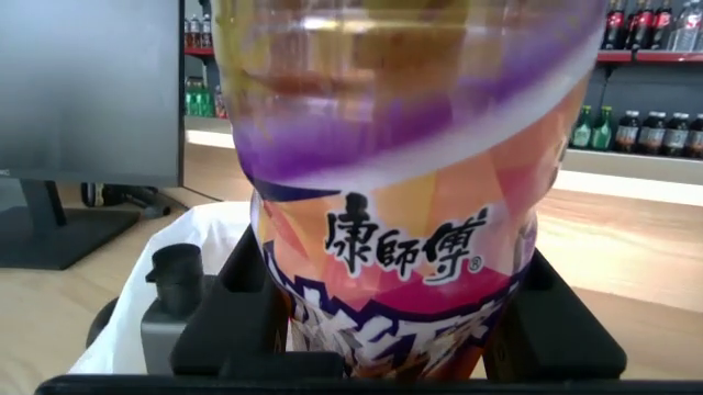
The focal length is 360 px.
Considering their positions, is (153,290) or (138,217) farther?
(138,217)

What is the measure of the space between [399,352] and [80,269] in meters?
0.571

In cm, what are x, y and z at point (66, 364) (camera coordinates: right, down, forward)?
(-26.6, 15.6, 33.8)

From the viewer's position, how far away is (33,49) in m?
0.513

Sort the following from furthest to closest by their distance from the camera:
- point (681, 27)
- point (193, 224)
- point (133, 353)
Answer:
1. point (681, 27)
2. point (193, 224)
3. point (133, 353)

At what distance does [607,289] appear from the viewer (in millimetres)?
483

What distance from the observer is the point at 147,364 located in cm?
25.1

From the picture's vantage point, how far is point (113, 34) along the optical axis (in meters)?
0.501

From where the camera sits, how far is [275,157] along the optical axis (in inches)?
2.36

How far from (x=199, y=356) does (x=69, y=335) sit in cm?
42.1

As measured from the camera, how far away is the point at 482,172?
0.187ft

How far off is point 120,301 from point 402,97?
1.054ft

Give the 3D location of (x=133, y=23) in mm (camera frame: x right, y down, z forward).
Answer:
(-299, -240, 494)

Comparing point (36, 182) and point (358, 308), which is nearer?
point (358, 308)

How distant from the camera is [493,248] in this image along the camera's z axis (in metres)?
0.065

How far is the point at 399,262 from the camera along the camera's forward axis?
63mm

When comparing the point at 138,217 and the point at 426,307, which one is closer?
the point at 426,307

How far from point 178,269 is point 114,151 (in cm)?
36.2

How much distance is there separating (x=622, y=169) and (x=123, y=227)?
27.56 inches

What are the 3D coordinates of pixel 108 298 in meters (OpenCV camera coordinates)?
(-0.293, 0.122, 0.435)

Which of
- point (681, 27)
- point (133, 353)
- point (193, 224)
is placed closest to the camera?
point (133, 353)

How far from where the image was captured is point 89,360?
261 millimetres

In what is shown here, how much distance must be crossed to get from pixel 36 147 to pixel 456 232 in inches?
26.69
